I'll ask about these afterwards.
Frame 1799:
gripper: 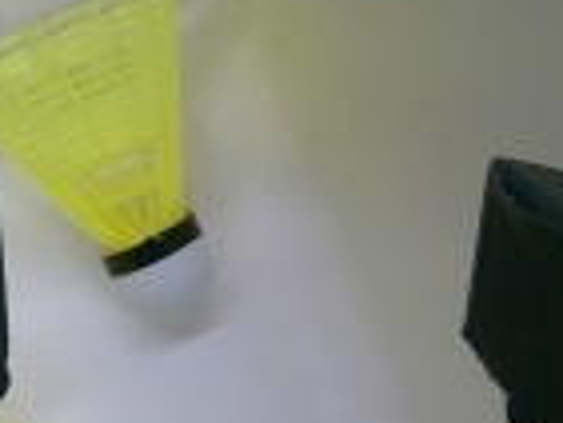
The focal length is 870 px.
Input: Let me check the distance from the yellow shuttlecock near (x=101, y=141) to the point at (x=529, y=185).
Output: Around 130 mm.
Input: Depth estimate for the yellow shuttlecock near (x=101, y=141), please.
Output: Around 211 mm.
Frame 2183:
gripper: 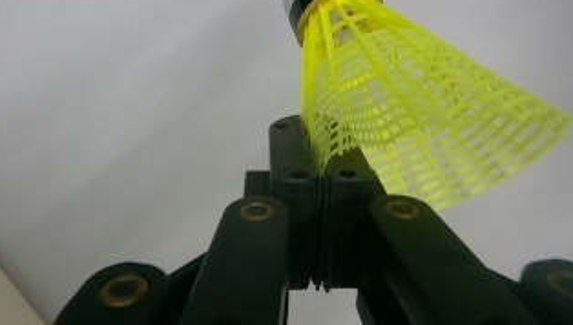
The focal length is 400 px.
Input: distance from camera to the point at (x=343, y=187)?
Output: Around 83 mm.
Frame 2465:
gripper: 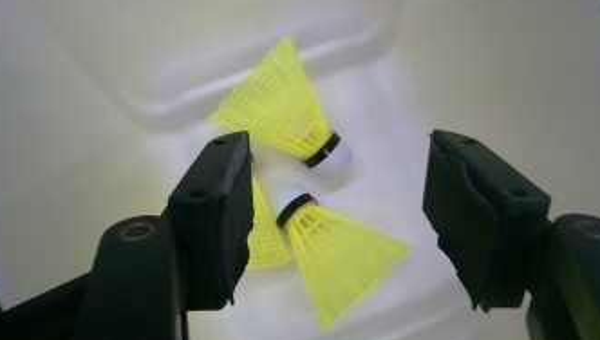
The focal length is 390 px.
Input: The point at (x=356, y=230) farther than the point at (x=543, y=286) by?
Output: Around 134 mm.
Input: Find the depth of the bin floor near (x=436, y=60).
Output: Around 260 mm.
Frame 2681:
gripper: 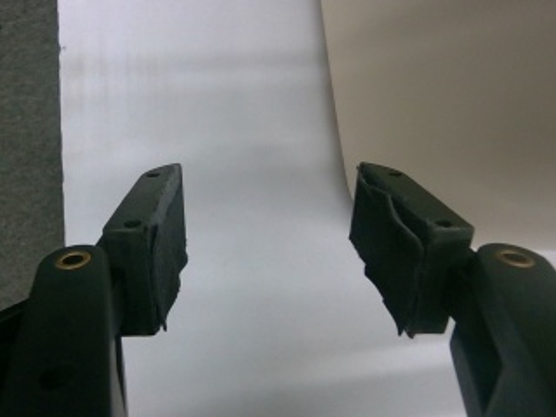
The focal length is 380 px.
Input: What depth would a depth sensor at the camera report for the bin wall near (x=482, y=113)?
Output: Around 206 mm.
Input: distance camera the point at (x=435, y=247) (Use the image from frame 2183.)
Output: Around 68 mm.
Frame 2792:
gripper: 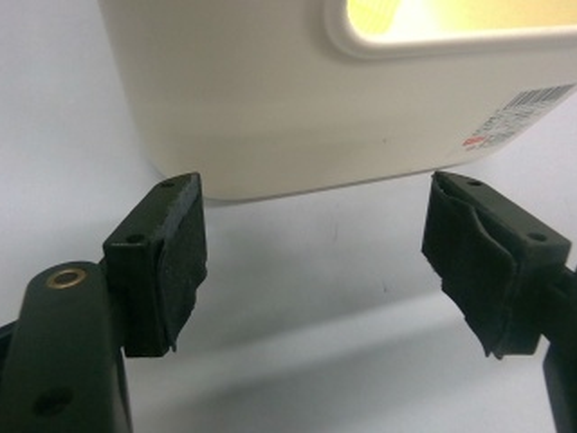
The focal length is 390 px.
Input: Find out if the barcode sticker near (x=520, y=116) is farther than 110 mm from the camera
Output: Yes.
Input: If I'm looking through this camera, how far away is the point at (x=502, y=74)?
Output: Around 108 mm.
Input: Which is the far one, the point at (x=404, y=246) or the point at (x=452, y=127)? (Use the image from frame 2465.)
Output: The point at (x=452, y=127).
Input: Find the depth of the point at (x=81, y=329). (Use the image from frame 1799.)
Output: Around 231 mm.
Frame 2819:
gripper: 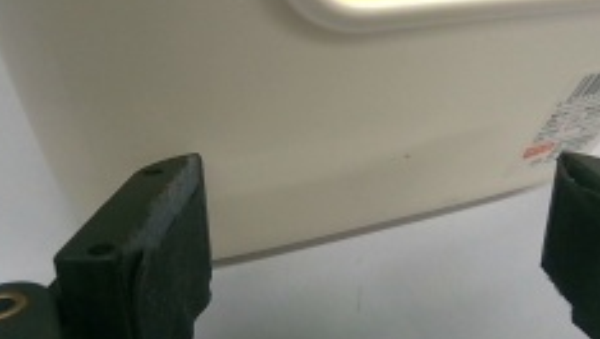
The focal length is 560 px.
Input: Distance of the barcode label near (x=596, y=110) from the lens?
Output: Around 140 mm.
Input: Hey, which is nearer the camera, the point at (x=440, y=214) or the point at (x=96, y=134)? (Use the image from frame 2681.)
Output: The point at (x=440, y=214).
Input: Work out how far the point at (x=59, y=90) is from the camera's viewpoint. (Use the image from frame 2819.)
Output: Around 92 mm.
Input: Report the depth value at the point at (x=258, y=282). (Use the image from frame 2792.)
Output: Around 146 mm.
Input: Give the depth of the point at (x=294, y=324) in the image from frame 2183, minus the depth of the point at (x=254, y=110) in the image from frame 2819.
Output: 91 mm.
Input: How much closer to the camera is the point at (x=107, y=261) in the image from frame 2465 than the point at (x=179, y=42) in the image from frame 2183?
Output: 128 mm.
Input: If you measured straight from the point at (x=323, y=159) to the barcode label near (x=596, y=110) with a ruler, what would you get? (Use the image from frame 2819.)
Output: Around 76 mm.
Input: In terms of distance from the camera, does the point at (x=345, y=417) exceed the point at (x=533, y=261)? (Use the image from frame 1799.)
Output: Yes.
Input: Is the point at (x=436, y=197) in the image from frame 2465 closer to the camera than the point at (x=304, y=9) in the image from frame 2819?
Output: No.
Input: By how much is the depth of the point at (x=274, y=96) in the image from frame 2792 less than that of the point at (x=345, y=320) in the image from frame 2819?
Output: 53 mm.
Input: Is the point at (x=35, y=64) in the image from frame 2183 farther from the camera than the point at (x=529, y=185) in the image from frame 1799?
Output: Yes.
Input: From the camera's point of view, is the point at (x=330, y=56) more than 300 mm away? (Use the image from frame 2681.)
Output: No.
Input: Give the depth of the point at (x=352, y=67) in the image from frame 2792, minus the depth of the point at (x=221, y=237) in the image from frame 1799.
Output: -154 mm.
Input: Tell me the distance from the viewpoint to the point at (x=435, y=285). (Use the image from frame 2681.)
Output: Around 83 mm.
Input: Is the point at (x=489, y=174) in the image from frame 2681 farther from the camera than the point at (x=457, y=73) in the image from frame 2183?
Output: Yes.
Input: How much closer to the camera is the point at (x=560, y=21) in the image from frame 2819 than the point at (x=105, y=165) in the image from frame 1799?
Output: 109 mm.
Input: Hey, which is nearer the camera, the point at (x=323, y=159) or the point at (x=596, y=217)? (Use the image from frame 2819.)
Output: The point at (x=596, y=217).
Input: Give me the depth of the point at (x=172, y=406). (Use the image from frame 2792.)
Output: Around 123 mm.
